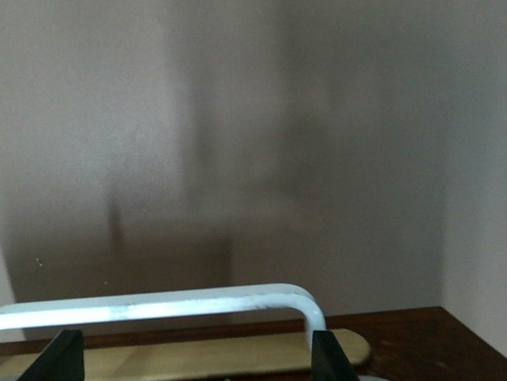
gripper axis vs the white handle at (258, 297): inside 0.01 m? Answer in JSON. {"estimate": false}
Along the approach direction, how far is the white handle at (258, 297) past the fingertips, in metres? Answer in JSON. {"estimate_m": 0.021}
